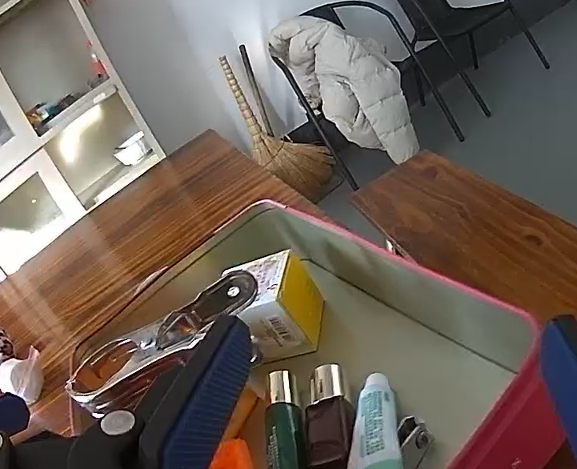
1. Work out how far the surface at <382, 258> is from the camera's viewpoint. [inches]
Approx. 9.1in
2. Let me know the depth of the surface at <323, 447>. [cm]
Approx. 19.6cm
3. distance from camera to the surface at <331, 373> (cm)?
Approx. 23.1cm
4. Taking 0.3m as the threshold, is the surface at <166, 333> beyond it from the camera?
No
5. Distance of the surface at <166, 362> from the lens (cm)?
Approx. 20.9cm
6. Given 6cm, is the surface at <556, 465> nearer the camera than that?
No
